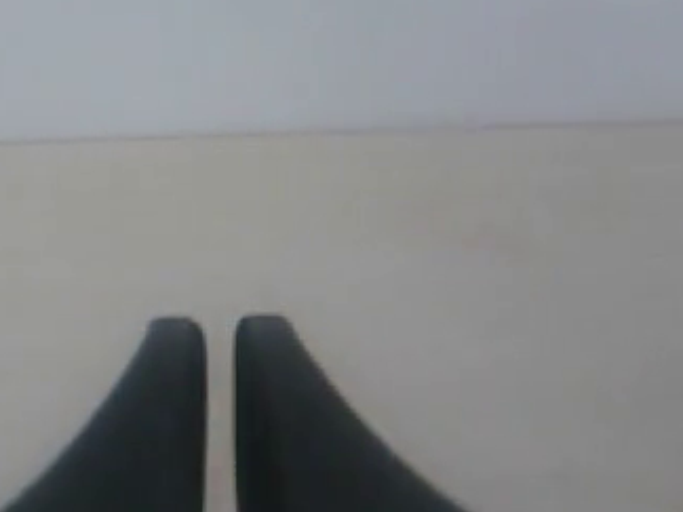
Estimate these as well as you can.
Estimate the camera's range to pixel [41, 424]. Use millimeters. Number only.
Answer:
449
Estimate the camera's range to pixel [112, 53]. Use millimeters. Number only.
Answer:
596
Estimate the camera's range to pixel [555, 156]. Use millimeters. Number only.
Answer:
553
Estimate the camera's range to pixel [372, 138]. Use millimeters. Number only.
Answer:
596
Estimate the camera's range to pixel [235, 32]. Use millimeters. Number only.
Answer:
574
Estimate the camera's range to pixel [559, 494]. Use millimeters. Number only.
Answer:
389
